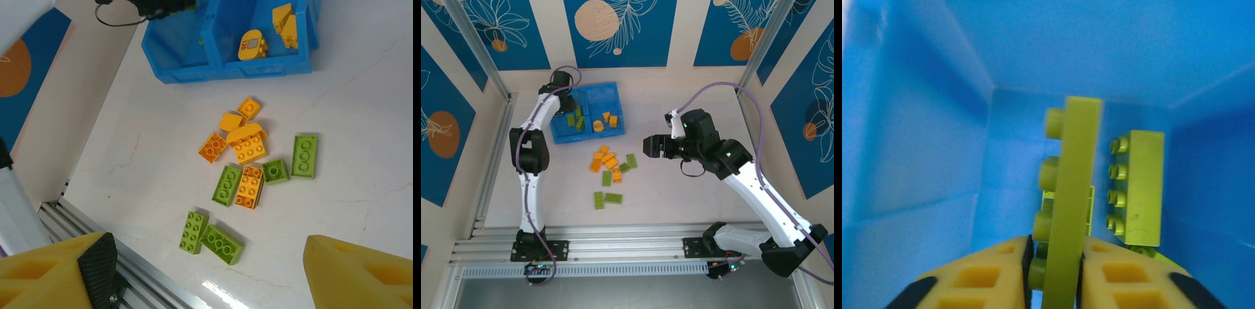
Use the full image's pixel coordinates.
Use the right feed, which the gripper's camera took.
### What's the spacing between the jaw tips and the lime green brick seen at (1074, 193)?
Close to 4 centimeters.

